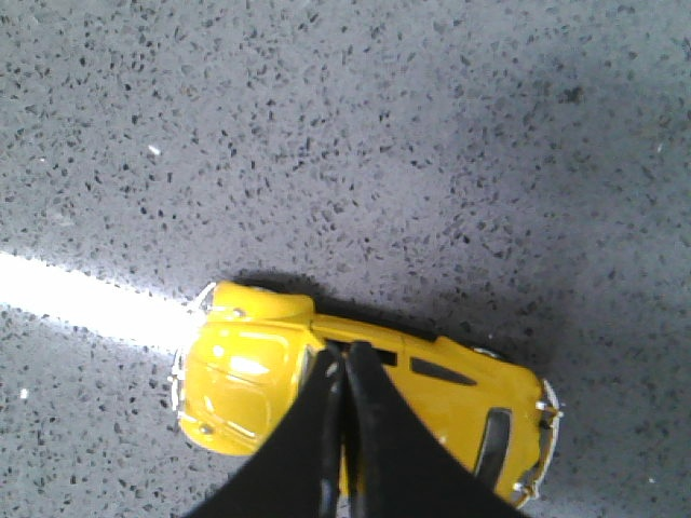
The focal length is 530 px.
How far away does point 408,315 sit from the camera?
0.166 m

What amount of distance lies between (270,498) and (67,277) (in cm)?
13.1

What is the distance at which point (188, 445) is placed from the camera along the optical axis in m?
0.170

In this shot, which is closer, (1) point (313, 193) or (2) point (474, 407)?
(2) point (474, 407)

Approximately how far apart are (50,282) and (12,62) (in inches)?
2.74

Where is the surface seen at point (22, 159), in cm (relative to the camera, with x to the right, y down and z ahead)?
(-10.3, -2.8, 16.7)

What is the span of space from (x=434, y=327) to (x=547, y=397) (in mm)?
38

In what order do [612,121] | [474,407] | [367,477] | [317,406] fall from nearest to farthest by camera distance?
[367,477], [317,406], [474,407], [612,121]

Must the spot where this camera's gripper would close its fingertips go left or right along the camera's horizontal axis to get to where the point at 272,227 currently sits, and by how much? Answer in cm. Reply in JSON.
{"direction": "left", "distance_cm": 2.5}

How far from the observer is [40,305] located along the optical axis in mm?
169

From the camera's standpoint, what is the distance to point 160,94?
0.542 feet

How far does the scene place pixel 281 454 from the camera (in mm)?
77

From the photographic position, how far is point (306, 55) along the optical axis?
164 millimetres

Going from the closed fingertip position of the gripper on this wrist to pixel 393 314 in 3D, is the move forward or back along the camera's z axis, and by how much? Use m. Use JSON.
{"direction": "forward", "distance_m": 0.049}

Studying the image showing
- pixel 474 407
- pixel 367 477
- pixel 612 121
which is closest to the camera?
pixel 367 477

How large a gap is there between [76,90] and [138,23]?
0.029 metres

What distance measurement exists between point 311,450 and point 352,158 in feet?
0.343

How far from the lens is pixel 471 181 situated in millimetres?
164

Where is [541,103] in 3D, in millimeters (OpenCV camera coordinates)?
(59, -44, 163)

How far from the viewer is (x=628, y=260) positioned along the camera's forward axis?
0.164 meters

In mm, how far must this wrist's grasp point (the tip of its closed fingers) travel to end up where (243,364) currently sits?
38

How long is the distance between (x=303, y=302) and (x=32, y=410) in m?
0.097

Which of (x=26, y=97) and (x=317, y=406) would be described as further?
(x=26, y=97)

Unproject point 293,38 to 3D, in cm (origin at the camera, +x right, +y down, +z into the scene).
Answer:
(-1.7, -6.5, 16.4)

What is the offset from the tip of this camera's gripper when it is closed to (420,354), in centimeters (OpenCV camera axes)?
(1.8, -0.3, 2.4)

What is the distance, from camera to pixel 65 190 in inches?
6.58
